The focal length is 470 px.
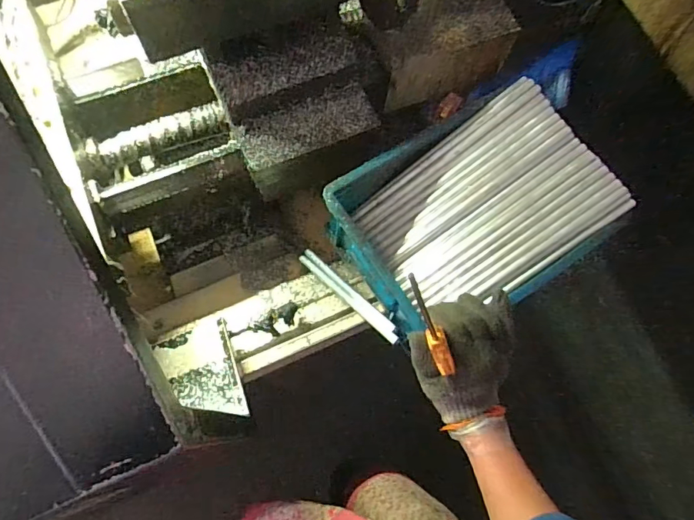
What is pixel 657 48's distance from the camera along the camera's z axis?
1043 mm

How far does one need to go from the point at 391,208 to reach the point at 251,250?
270 millimetres

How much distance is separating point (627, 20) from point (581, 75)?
0.205m

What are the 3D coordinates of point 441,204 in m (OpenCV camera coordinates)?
(0.135, -0.080, 0.665)

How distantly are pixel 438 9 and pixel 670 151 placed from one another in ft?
2.551

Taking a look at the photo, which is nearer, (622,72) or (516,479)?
(516,479)

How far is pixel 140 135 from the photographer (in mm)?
701

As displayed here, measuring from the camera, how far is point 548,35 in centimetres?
129.6

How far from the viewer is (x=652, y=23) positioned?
102.2cm

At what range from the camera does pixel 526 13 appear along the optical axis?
132.4 cm

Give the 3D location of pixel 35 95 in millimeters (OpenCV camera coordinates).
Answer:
(-417, -220, 623)

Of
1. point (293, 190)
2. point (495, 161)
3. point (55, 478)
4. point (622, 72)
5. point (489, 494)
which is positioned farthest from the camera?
point (622, 72)

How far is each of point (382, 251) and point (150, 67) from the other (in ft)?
1.491

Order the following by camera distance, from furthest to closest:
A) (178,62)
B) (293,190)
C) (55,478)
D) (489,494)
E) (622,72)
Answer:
(622,72) > (293,190) > (178,62) > (489,494) > (55,478)

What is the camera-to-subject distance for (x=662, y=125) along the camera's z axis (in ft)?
3.750

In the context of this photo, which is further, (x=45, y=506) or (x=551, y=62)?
(x=551, y=62)

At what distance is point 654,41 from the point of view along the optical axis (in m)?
1.038

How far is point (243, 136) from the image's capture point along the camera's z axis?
634mm

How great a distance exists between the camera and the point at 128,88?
716mm

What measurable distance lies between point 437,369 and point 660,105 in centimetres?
102.0

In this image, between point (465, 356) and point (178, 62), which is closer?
point (465, 356)

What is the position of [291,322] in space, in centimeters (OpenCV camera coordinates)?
(-8.6, 9.8, 72.6)

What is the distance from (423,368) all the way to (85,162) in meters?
0.551
